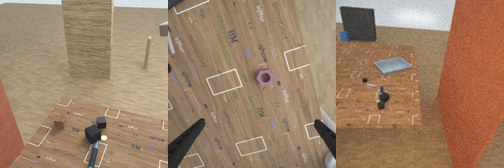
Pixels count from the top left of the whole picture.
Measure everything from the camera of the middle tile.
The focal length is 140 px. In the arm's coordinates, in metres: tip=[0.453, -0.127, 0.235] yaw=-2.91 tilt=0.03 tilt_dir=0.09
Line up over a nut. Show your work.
Nut: at (267, 81)
Going straight down, the gripper lands at: (262, 78)
Offset right in the picture ≈ 0.010 m
Offset up in the picture ≈ -0.002 m
Picture right, in the arm's axes = (cos(yaw), sin(yaw)) = (cos(-2.91), sin(-2.91)) = (-0.973, -0.230)
Picture up, in the arm's axes = (-sin(yaw), cos(yaw)) = (0.230, -0.973)
Move = offset right · picture right + offset up · picture up = 0.010 · (-0.973, -0.230) + (-0.002) · (0.230, -0.973) = (-0.010, 0.000) m
Goal = tip + move = (0.453, -0.127) + (-0.010, 0.000) = (0.443, -0.127) m
Length of the move = √((-0.010)² + 0.000²) = 0.010 m
Already lined up (within 0.02 m)? 0.010 < 0.02, so yes
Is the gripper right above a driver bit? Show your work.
Driver bit: at (169, 39)
Going straight down, the gripper lands at: (262, 78)
Offset right in the picture ≈ -0.193 m
Offset up in the picture ≈ 0.082 m
Picture right, in the arm's axes = (cos(yaw), sin(yaw)) = (cos(-2.91), sin(-2.91)) = (-0.973, -0.230)
Picture up, in the arm's axes = (-sin(yaw), cos(yaw)) = (0.230, -0.973)
Move = offset right · picture right + offset up · picture up = -0.193 · (-0.973, -0.230) + 0.082 · (0.230, -0.973) = (0.207, -0.035) m
Goal = tip + move = (0.453, -0.127) + (0.207, -0.035) = (0.660, -0.162) m
Length of the move = √(0.207² + (-0.035)²) = 0.210 m
Lined up (within 0.02 m)? 0.210 ≥ 0.02, so no
